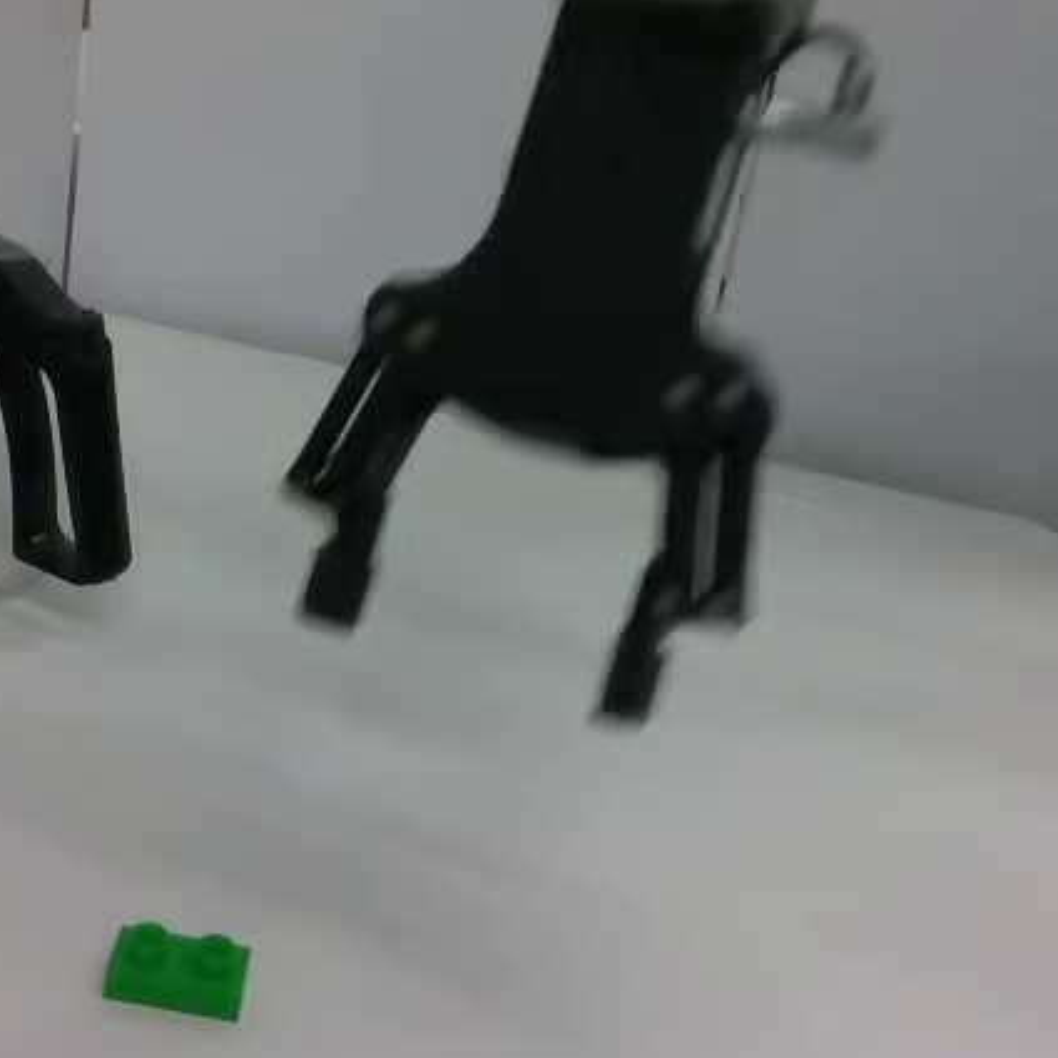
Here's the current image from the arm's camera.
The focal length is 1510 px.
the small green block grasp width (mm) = 16
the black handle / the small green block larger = black handle
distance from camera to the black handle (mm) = 479
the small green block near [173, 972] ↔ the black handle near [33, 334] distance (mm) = 214
